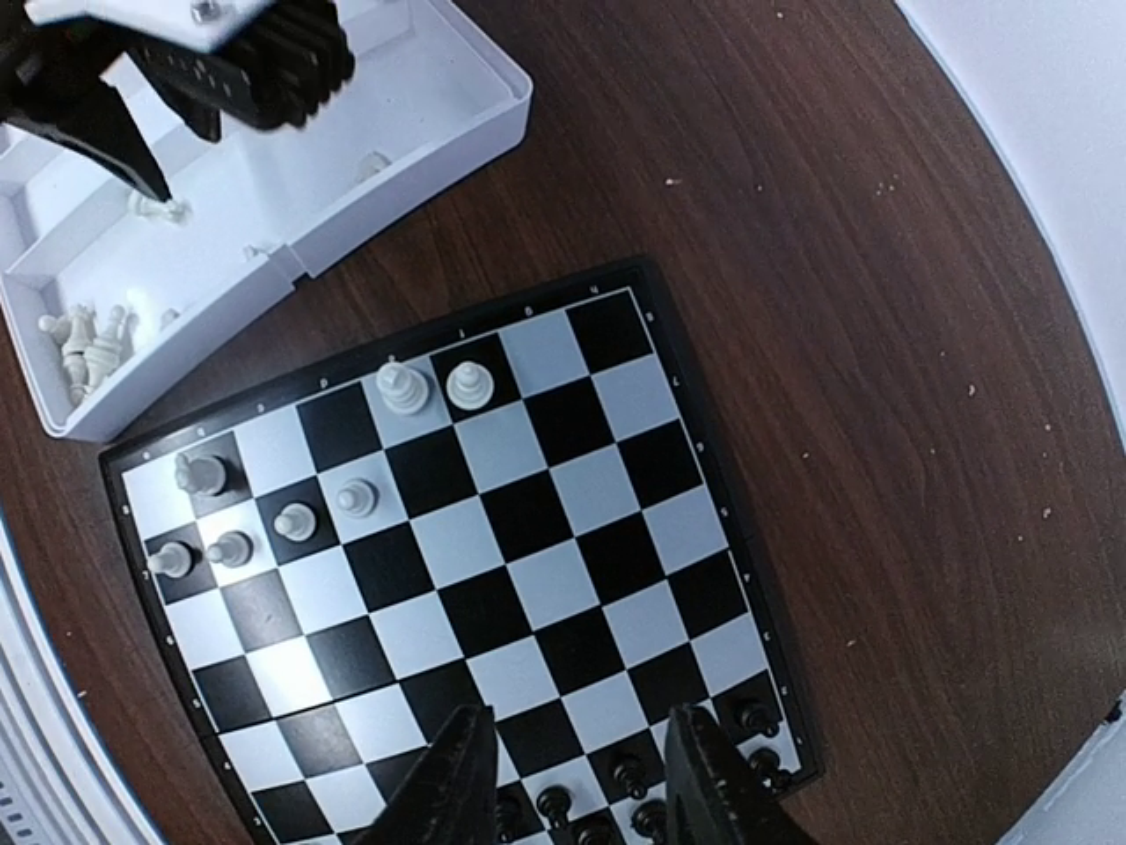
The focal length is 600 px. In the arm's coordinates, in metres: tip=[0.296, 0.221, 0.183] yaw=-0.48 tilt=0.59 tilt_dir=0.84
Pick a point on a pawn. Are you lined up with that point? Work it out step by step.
Pawn: at (294, 523)
Where the gripper would land: (520, 607)
Gap right in the image ≈ -0.096 m
Gap up in the image ≈ 0.035 m
Image right, in the arm's axes = (cos(yaw), sin(yaw)) = (cos(-0.48), sin(-0.48)) = (0.887, -0.462)
Image up, in the arm's axes = (-sin(yaw), cos(yaw)) = (0.462, 0.887)
Move = gap right × image right + gap up × image up = -0.096 × (0.887, -0.462) + 0.035 × (0.462, 0.887) = (-0.069, 0.075) m
New position = tip + move = (0.296, 0.221) + (-0.069, 0.075) = (0.227, 0.296) m
Length of the move = √((-0.069)² + 0.075²) = 0.102 m
Lined up (within 0.02 m)? 0.102 ≥ 0.02, so no
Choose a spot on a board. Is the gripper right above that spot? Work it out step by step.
Board: at (553, 567)
Where the gripper would land: (520, 607)
Gap right in the image ≈ 0.014 m
Gap up in the image ≈ 0.017 m
Image right, in the arm's axes = (cos(yaw), sin(yaw)) = (cos(-0.48), sin(-0.48)) = (0.887, -0.462)
Image up, in the arm's axes = (-sin(yaw), cos(yaw)) = (0.462, 0.887)
Move = gap right × image right + gap up × image up = 0.014 × (0.887, -0.462) + 0.017 × (0.462, 0.887) = (0.020, 0.009) m
New position = tip + move = (0.296, 0.221) + (0.020, 0.009) = (0.316, 0.230) m
Length of the move = √(0.020² + 0.009²) = 0.022 m
Lined up (within 0.02 m)? 0.022 ≥ 0.02, so no
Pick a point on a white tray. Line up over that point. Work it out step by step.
White tray: at (284, 201)
Where the gripper would land: (520, 607)
Gap right in the image ≈ -0.119 m
Gap up in the image ≈ 0.191 m
Image right, in the arm's axes = (cos(yaw), sin(yaw)) = (cos(-0.48), sin(-0.48)) = (0.887, -0.462)
Image up, in the arm's axes = (-sin(yaw), cos(yaw)) = (0.462, 0.887)
Move = gap right × image right + gap up × image up = -0.119 × (0.887, -0.462) + 0.191 × (0.462, 0.887) = (-0.017, 0.224) m
New position = tip + move = (0.296, 0.221) + (-0.017, 0.224) = (0.279, 0.445) m
Length of the move = √((-0.017)² + 0.224²) = 0.225 m
Lined up already (within 0.02 m)? 0.225 ≥ 0.02, so no
